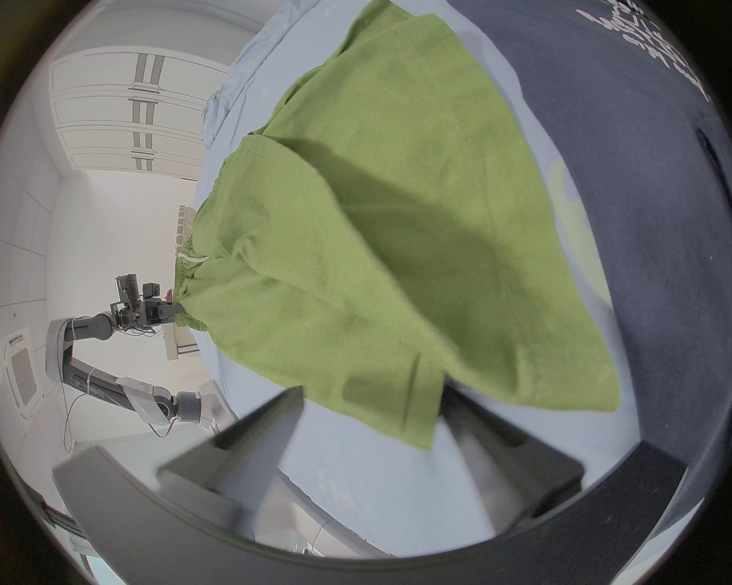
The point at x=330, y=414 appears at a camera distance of 5 in.
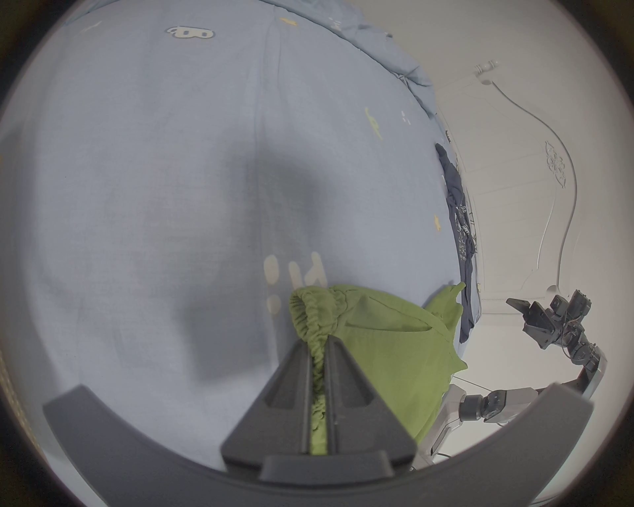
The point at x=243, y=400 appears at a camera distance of 3 in.
